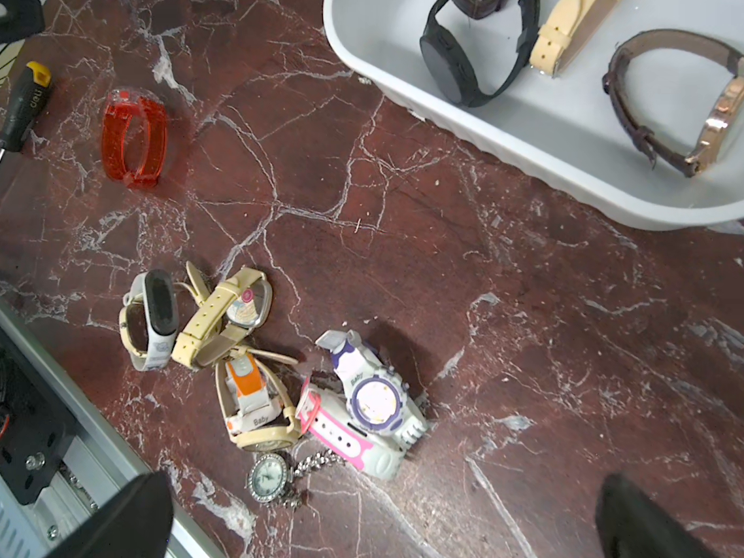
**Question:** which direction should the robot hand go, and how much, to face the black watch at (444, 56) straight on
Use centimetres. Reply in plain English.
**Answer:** Aligning the claw with the black watch at (444, 56) in the gripper frame takes 3.7 centimetres to the right and 6.6 centimetres up.

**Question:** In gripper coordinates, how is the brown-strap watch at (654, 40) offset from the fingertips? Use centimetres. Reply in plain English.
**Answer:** To land the fingertips on the brown-strap watch at (654, 40), translate the gripper 14.6 centimetres to the right, 7.4 centimetres up and 19.3 centimetres forward.

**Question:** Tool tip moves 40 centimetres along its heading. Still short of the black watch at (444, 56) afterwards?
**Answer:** no

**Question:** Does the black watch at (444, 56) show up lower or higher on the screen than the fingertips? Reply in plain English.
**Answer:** In the photo, the black watch at (444, 56) appears higher than the fingertips.

